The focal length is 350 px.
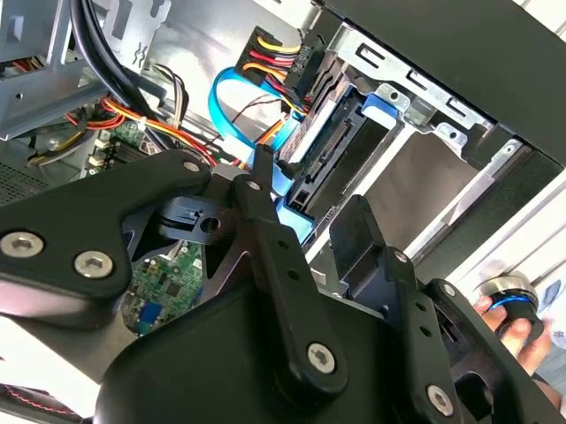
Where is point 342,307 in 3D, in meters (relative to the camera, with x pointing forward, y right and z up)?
(0.090, 0.016, -0.025)

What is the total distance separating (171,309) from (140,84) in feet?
0.89

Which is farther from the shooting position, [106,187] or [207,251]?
[207,251]

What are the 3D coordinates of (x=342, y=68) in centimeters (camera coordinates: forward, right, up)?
(18.2, 3.2, 7.4)

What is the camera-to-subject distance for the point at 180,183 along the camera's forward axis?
9.9cm

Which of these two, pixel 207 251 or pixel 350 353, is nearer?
pixel 350 353

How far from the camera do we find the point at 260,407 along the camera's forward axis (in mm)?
59

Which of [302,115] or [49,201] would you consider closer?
[49,201]

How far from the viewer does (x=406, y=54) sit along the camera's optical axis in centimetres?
13.7

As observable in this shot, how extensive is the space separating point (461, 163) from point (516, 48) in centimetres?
7.2

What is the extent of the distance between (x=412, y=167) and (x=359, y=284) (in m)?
0.18

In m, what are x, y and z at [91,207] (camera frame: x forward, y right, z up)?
(0.077, -0.042, 0.001)

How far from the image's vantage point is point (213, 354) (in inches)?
2.50

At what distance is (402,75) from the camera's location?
146 mm

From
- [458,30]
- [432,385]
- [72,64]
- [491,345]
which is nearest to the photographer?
[432,385]

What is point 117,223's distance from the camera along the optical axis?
7.6cm

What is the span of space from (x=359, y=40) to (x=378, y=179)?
20.0cm

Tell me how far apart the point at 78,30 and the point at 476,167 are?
0.21 m

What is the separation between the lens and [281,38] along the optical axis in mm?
294

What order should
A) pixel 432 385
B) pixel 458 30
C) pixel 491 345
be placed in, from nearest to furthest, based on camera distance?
1. pixel 432 385
2. pixel 491 345
3. pixel 458 30

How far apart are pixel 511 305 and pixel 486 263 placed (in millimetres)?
51

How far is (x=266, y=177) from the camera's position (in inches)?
4.83

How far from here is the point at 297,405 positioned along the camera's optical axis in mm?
61
